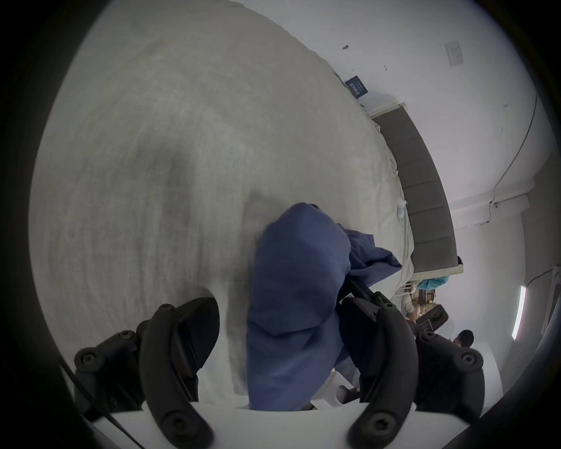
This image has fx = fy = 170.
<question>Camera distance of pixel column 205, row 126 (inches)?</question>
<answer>Approx. 4.0 inches.</answer>
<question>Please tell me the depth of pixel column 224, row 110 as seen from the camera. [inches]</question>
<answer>Approx. 4.6 inches.</answer>
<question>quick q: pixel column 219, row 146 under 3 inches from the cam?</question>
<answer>Nope.</answer>
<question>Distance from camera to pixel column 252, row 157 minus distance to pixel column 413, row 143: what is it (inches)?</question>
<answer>Approx. -23.8 inches.</answer>
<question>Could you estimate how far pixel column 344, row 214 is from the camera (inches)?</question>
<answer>Approx. 9.3 inches.</answer>
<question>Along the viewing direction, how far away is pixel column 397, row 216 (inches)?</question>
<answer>Approx. 25.4 inches.</answer>
